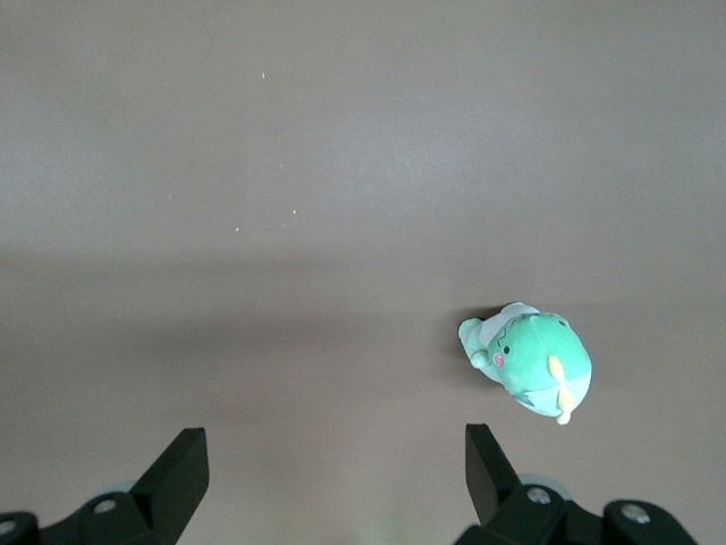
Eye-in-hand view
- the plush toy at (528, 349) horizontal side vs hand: Right
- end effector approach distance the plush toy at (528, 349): 292 mm
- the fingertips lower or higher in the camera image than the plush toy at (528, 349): Lower
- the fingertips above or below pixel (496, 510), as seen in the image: Above
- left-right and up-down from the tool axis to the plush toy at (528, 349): Right 185 mm / down 54 mm
